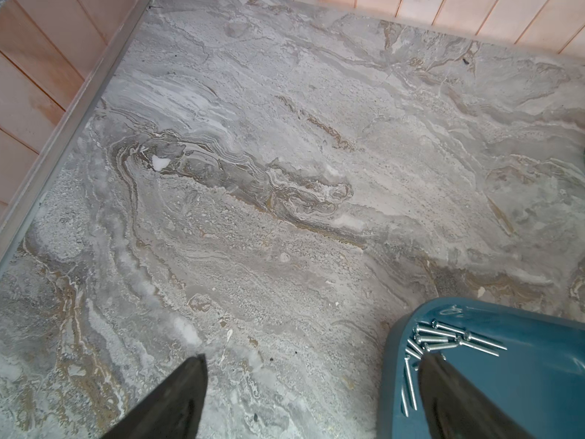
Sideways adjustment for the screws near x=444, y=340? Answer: 12.9 centimeters to the right to line up with the screws near x=444, y=340.
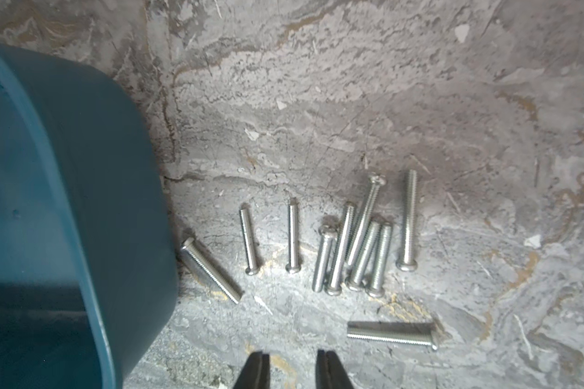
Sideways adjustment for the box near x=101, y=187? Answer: 7.5 centimeters to the left to line up with the box near x=101, y=187.
